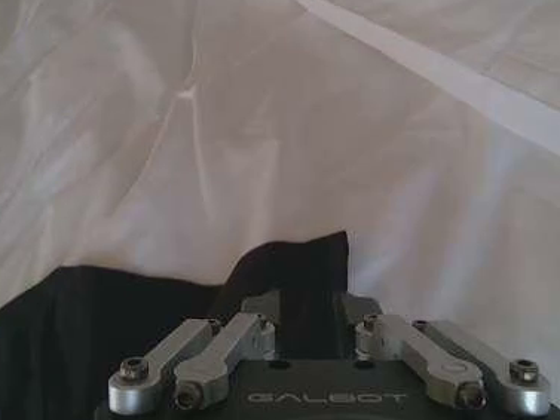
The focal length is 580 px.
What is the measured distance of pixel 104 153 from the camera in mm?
460

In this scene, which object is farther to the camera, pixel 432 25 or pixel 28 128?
pixel 28 128

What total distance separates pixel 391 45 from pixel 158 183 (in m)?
0.164

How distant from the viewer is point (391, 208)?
0.277 meters

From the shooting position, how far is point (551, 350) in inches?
7.97

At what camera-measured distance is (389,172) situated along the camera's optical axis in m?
0.291

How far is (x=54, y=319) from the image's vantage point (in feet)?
1.132

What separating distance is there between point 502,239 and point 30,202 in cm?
39.2

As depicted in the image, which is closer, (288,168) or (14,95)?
(288,168)

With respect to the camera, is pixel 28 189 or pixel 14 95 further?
pixel 14 95

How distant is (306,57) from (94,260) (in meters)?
0.192

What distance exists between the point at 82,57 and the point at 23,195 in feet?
0.605

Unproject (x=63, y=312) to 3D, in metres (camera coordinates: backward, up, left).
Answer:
(-0.342, -0.059, 0.126)

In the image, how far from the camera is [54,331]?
0.340m

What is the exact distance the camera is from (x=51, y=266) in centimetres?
39.6

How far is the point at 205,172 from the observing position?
35.4 cm

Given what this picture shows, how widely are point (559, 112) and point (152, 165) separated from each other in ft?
0.815

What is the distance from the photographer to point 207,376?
124 mm

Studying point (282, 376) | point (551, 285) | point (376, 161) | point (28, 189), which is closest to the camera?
point (282, 376)

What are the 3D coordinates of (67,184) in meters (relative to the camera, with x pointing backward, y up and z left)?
(-0.462, 0.020, 0.168)

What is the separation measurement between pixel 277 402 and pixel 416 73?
0.252 meters

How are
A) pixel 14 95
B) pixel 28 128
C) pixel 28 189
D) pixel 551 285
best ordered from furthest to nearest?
pixel 14 95, pixel 28 128, pixel 28 189, pixel 551 285

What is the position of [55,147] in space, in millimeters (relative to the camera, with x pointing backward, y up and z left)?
(-517, 56, 200)
